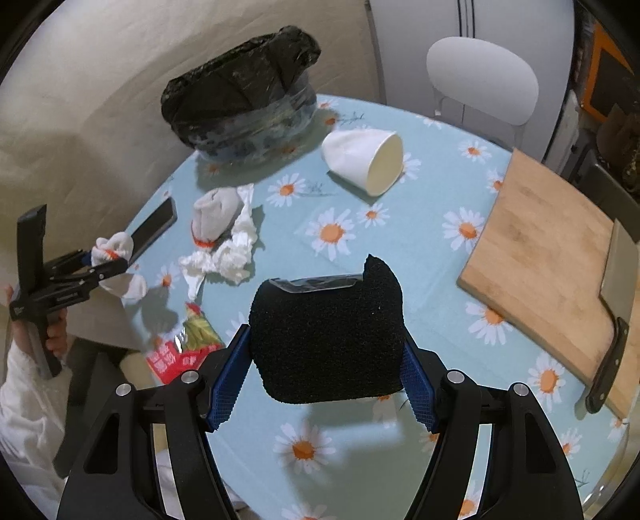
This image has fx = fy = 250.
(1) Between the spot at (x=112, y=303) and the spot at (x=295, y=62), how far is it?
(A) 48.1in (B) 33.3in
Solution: (B)
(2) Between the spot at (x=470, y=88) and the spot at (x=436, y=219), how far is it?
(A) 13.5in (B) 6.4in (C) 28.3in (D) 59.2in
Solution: (C)
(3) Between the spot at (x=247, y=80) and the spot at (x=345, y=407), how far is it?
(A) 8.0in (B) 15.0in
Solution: (B)
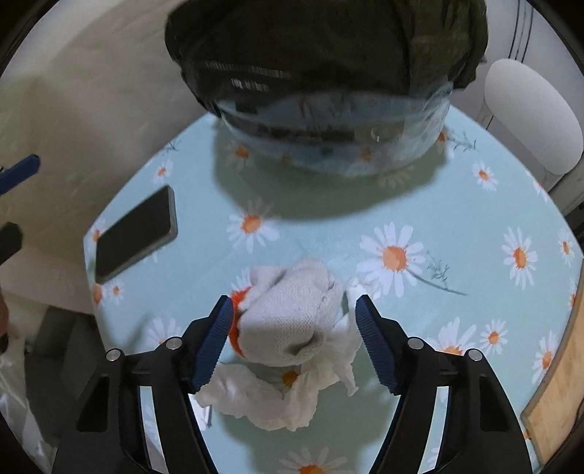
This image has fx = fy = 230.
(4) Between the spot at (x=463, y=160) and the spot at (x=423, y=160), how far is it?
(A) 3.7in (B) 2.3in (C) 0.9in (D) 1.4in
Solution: (B)
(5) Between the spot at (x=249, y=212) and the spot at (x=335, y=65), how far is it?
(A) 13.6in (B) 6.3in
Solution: (B)
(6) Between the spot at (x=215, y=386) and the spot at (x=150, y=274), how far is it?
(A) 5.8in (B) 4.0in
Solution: (A)
